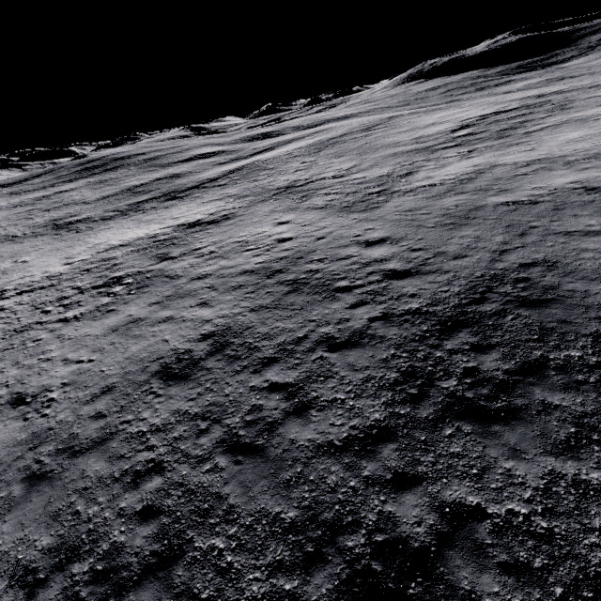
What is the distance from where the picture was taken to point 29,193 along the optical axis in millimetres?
73188

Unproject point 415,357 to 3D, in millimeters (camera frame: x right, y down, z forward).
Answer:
(3272, 1616, 8547)

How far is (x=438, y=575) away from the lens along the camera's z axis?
201 inches

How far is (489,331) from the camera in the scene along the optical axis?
336 inches

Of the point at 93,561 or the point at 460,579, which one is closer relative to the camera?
the point at 460,579

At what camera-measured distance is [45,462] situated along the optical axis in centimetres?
859

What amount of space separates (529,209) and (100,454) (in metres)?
17.7

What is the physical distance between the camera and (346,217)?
694 inches

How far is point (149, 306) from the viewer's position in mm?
14891

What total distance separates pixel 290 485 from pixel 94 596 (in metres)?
4.28

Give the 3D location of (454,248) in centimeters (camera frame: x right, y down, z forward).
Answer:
(616, -208, 1199)

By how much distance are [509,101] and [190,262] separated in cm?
4218

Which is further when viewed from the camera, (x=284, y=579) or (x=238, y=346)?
(x=238, y=346)

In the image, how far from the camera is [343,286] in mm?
12062

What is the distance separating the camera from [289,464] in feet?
23.2

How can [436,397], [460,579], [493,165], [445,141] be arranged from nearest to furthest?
[460,579] < [436,397] < [493,165] < [445,141]

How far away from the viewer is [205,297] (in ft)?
46.9

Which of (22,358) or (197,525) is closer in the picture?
(197,525)

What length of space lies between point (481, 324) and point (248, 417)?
7.20 meters

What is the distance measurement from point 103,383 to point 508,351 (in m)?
13.0

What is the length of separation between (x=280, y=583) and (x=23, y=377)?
1293 centimetres

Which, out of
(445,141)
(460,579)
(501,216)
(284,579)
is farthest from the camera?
(445,141)

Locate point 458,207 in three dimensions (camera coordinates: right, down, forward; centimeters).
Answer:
(769, -454, 1460)
